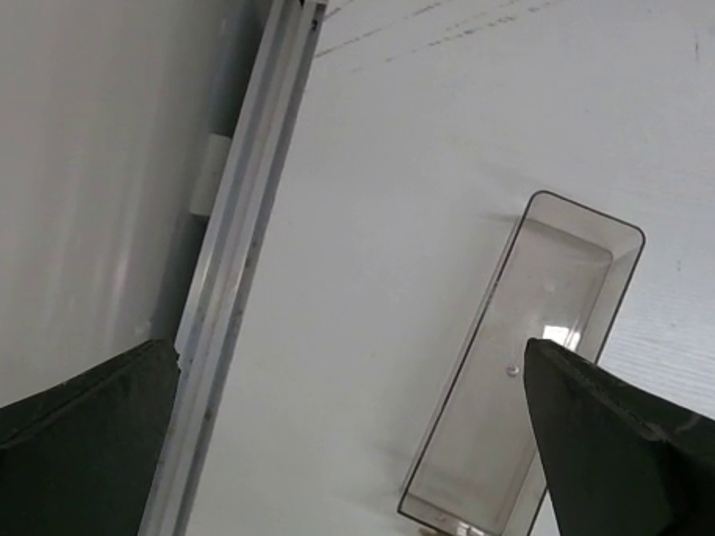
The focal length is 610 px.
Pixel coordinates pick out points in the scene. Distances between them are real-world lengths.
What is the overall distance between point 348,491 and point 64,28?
34.2 centimetres

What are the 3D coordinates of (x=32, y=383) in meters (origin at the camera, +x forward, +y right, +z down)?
(0.381, -0.203, 0.072)

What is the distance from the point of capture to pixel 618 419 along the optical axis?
0.09 m

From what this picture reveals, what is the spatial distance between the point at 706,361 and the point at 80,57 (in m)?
0.46

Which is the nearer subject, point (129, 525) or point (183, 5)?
point (129, 525)

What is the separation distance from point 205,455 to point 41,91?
0.875ft

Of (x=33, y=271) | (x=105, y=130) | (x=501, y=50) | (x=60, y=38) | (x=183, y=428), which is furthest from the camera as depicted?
(x=501, y=50)

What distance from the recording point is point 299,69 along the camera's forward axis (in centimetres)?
50.6

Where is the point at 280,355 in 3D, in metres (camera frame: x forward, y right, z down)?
(0.457, -0.057, 0.065)

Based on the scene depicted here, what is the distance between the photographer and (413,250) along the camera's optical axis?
46.3 cm

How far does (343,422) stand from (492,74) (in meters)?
0.29

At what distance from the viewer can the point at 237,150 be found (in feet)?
1.64

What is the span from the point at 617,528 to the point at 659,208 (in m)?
0.42

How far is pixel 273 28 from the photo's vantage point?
1.709 ft

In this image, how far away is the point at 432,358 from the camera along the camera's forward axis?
1.462ft

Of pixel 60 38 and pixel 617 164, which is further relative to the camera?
pixel 617 164

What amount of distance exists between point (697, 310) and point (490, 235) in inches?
6.21

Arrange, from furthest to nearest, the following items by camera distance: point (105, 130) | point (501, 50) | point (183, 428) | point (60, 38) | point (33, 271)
point (501, 50) > point (183, 428) > point (105, 130) > point (33, 271) > point (60, 38)

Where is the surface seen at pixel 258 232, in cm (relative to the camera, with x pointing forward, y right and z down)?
(48.2, -7.7, -2.8)

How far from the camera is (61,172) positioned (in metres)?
0.37

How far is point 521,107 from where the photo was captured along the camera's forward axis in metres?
0.48

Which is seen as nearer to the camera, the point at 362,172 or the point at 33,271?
the point at 33,271

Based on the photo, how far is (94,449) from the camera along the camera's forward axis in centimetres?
10.6
